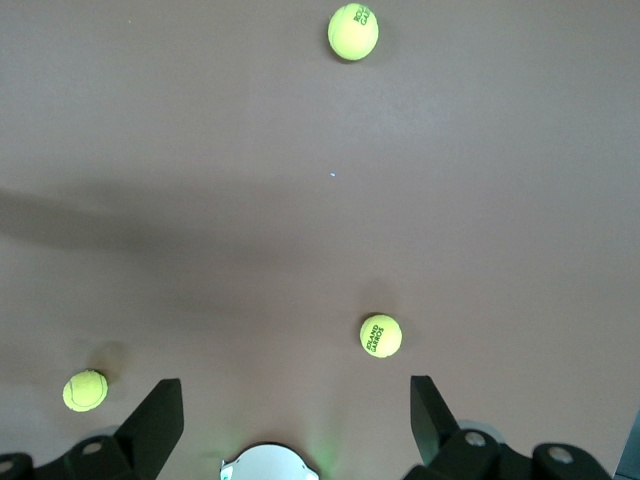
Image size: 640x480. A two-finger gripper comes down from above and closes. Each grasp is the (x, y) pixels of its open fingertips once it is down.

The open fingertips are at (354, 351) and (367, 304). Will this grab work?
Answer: No

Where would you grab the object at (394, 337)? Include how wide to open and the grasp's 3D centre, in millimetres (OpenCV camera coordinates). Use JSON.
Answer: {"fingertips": [[355, 339], [404, 325]], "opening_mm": 86, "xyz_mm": [96, 152, 644]}

